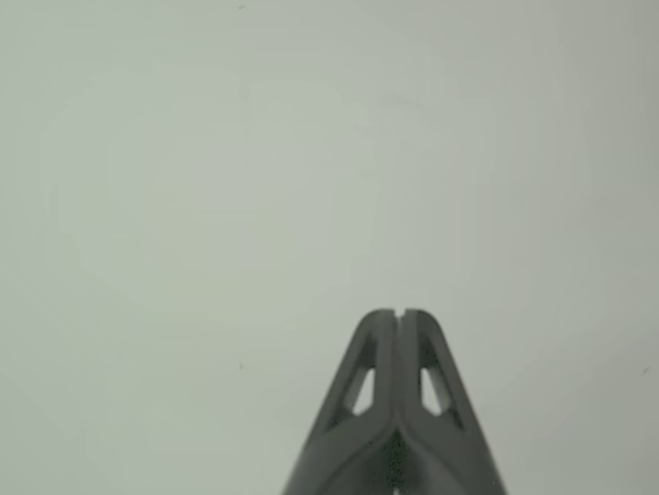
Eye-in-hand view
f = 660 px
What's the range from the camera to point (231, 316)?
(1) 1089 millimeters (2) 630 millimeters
2
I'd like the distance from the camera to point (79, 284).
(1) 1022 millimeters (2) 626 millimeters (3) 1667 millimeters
2
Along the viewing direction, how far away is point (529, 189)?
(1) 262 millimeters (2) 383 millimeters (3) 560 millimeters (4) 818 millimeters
3
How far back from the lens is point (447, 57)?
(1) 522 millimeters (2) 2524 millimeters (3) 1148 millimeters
1
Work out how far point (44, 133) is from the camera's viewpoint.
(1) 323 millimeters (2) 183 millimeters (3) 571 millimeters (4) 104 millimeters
3
